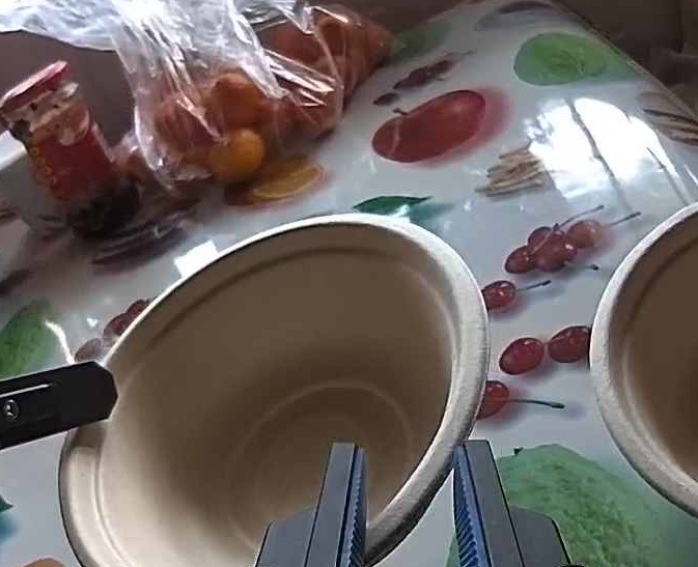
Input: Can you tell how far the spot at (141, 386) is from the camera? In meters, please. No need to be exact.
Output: 0.20 m
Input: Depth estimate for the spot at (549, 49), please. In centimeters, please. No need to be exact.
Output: 43 cm
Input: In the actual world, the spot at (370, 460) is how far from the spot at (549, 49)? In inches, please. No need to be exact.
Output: 14 in
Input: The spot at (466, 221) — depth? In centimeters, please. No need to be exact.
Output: 33 cm
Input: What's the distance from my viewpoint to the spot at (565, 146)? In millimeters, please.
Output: 335 mm
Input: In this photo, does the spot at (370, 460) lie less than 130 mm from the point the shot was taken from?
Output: No
